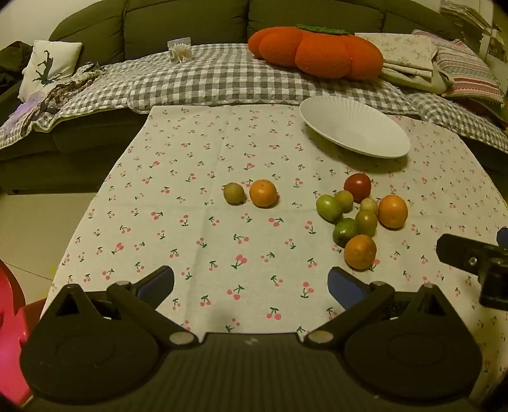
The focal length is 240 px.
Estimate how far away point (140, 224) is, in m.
0.28
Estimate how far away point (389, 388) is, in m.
0.04
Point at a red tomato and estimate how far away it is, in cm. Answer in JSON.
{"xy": [357, 186], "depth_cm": 28.9}
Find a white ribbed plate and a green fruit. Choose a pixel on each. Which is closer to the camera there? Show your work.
White ribbed plate: pixel (375, 111), depth ≈ 42.2 cm
Green fruit: pixel (234, 193), depth ≈ 29.6 cm
Comparison: 29.6 < 42.2
Closer to the camera: green fruit
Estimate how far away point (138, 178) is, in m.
0.34
